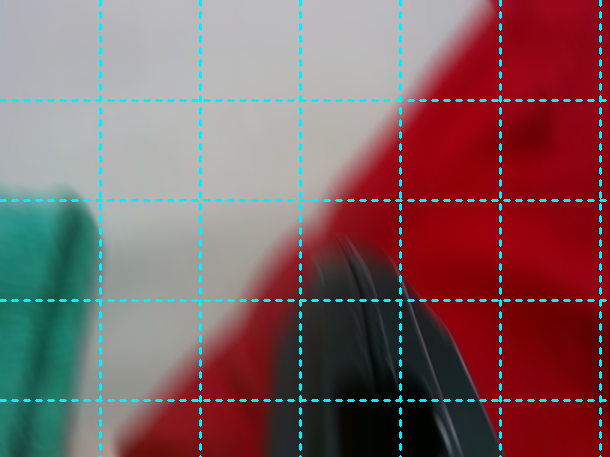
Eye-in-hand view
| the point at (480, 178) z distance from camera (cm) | 13 |
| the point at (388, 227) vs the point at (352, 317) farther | point at (388, 227) |
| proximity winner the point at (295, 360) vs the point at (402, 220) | point at (295, 360) |
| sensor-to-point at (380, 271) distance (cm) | 7 |
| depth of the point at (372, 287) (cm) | 7 |
